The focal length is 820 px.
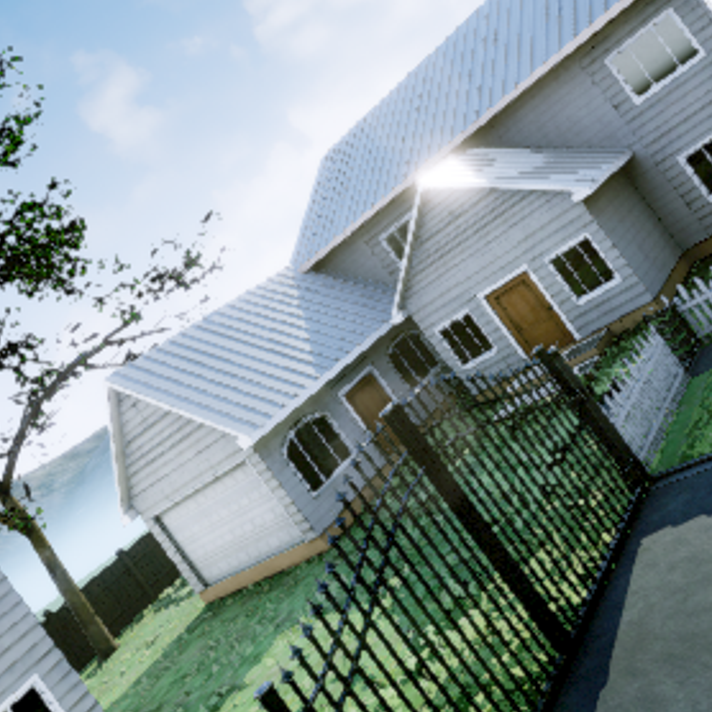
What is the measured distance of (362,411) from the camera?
2287 cm

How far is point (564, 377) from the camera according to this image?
11736 mm

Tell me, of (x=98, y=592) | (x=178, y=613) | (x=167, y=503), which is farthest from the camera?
(x=98, y=592)

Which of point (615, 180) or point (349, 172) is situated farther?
point (349, 172)

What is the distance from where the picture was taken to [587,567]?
1040 cm

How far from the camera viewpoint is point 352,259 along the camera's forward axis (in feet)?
86.4

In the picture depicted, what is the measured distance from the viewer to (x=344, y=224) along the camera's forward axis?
2526 cm

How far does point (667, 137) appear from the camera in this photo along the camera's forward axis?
1907cm

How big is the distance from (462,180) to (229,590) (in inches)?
504

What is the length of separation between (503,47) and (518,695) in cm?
1735

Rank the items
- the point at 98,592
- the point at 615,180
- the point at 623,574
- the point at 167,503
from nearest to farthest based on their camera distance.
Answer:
the point at 623,574
the point at 615,180
the point at 167,503
the point at 98,592

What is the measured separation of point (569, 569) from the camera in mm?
11264

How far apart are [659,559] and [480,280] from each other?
1120 cm

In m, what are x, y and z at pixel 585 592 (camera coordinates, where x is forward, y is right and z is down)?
(10.54, 2.90, 2.87)

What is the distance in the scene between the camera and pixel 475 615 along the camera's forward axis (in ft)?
39.1

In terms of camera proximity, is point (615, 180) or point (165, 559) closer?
point (615, 180)

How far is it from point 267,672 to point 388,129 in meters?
17.0

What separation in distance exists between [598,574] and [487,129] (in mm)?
14226

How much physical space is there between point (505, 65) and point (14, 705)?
17.8 meters

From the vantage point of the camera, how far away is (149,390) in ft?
70.1

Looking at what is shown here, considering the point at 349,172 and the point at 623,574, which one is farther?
the point at 349,172

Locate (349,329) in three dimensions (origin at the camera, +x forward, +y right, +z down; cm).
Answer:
(2365, -11, -93)

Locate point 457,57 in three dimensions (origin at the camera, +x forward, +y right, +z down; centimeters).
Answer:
(2447, 321, -943)
